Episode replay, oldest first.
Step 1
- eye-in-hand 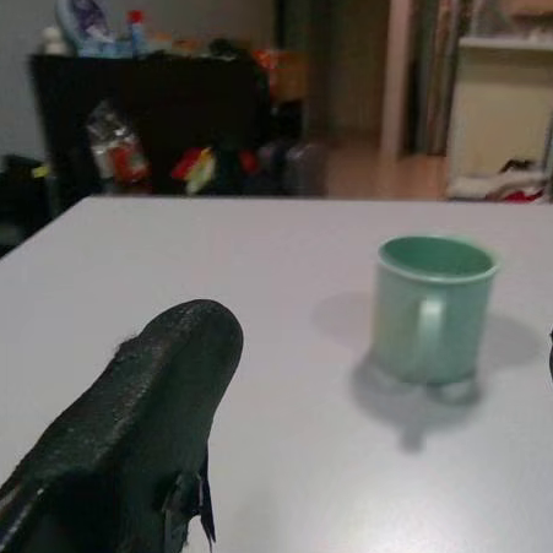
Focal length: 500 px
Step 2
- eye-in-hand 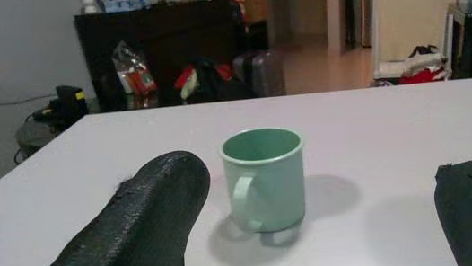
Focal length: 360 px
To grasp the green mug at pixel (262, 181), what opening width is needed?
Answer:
Approximately 2.7 inches
